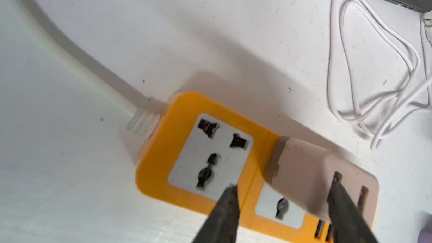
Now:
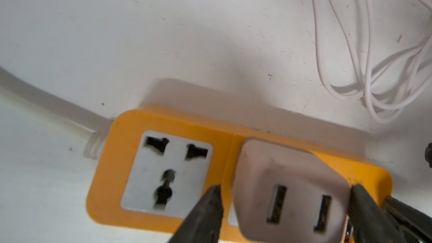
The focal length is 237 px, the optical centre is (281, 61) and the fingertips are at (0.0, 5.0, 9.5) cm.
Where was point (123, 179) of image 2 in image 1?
[174, 155]
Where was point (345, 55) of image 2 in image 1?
[347, 86]
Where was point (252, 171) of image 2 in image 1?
[306, 161]
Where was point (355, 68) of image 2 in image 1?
[353, 99]
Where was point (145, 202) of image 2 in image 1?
[190, 180]
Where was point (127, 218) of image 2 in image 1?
[171, 193]
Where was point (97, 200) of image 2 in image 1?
[148, 171]
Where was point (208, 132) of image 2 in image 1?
[252, 126]
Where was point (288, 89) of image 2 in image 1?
[301, 104]
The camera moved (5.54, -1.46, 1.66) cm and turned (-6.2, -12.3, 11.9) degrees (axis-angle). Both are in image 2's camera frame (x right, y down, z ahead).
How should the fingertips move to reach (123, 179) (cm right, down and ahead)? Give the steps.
In image 1: (174, 155)
Lens distortion: small
With the camera's turn undone = (174, 155) rotated by (6.2, 12.3, -11.9) degrees = (250, 135)
Parallax in x = 250 - 123 = 127 px
Pixels from centre = 250 - 281 = -31 px
Depth = (focal length · move right - pixels from centre · move ahead) / parallax = (237 · 5.54 - (-31) · 1.66) / 127 = (1312.98 - (-51.46)) / 127 = 1364.44 / 127 = 10.7 cm
Right of the camera ≈ -7.1 cm
Down from the camera ≈ 5.0 cm
From the fingertips = (right, down, depth) - fingertips = (-7.1, 5.0, 10.7) - (0.0, 5.0, 9.5) = (-7.1, 0.0, 1.2) cm
Is that point where the fingertips would close? no
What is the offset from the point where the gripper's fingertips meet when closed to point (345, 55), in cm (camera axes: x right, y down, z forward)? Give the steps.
In image 1: (347, 86)
Lens distortion: small
With the camera's turn undone = (347, 86) rotated by (6.2, 12.3, -11.9) degrees = (407, 40)
Parallax in x = 407 - 345 = 62 px
Pixels from centre = 407 - 281 = 126 px
Depth = (focal length · move right - pixels from centre · move ahead) / parallax = (237 · 5.54 - 126 · 1.66) / 62 = (1312.98 - 209.16) / 62 = 1103.82 / 62 = 17.8 cm
Right of the camera = (x - centre x) · depth / focal length = (345 - 281) · 17.8 / 237 = 4.8 cm
Down from the camera = (y - centre y) · depth / focal length = (55 - 61) · 17.8 / 237 = -0.5 cm
From the fingertips = (right, down, depth) - fingertips = (4.8, -0.5, 17.8) - (0.0, 5.0, 9.5) = (4.8, -5.5, 8.3) cm
Is that point where the fingertips would close? no
